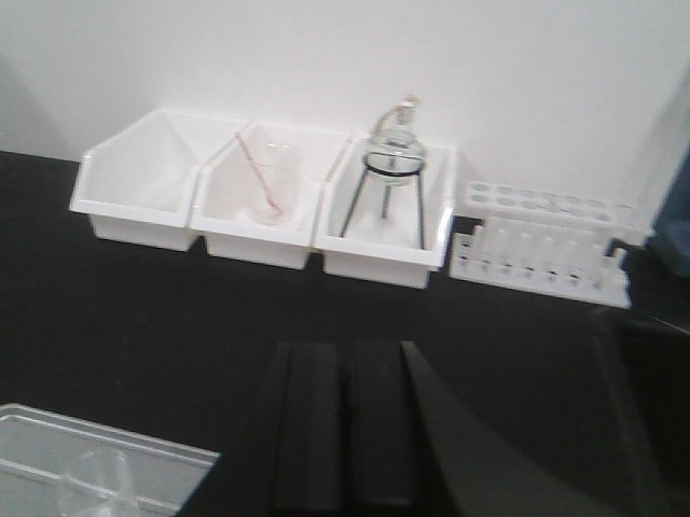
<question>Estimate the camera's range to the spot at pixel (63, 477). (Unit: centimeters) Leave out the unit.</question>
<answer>42.6</answer>
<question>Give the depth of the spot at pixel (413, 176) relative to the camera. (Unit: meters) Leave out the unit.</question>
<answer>0.671</answer>
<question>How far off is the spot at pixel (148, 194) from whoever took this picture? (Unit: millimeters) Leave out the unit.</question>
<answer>807</answer>
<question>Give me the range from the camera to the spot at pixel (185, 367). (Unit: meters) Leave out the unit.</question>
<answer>0.535</answer>
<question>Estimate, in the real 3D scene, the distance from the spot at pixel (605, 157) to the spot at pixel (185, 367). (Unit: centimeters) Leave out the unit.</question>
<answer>61.1</answer>
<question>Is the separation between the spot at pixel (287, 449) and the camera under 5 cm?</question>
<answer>No.</answer>
